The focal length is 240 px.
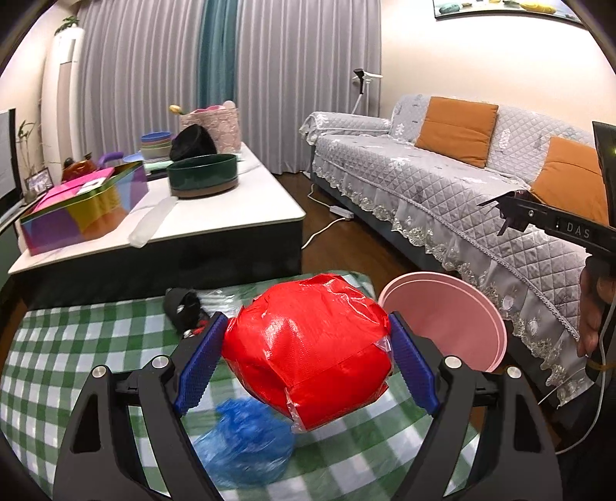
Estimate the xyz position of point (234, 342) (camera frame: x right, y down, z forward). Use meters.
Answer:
(-0.033, 0.040, 0.096)

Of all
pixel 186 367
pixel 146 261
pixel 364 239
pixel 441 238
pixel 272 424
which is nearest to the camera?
pixel 186 367

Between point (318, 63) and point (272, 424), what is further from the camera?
point (318, 63)

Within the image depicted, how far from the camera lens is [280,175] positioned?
2.15 metres

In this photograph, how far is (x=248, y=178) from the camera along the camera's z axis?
494mm

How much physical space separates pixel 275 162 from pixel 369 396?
222.3 cm

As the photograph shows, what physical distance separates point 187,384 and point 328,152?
1.48 meters

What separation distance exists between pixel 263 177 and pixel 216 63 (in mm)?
1744

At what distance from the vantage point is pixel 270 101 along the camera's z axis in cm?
177.4

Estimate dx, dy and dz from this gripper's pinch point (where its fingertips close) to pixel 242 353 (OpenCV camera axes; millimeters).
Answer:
(-27, 8, -40)

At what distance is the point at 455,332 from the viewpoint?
42.7 centimetres

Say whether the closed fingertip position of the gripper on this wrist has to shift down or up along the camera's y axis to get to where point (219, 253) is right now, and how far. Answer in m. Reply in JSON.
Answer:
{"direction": "up", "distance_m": 0.032}

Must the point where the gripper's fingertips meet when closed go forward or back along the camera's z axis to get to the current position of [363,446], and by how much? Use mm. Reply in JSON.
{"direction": "forward", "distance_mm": 25}

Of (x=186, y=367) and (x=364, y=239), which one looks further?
(x=364, y=239)

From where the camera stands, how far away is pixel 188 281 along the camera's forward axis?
0.31 m

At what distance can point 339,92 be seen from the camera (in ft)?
6.26

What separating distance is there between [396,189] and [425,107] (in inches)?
40.82

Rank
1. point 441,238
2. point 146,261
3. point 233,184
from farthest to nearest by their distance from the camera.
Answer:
point 441,238 > point 233,184 > point 146,261

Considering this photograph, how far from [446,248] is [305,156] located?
180.0 centimetres

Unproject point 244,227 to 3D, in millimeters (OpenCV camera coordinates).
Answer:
(-82, -31, 296)

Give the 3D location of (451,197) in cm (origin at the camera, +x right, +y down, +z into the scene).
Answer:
(43.8, -16.6, 61.8)

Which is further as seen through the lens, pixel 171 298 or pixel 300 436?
pixel 171 298

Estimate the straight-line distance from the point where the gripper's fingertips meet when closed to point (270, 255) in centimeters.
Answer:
21.1

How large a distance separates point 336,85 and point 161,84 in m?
1.61

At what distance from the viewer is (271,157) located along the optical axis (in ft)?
6.75

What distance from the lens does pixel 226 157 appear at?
447mm

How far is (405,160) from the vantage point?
822 mm
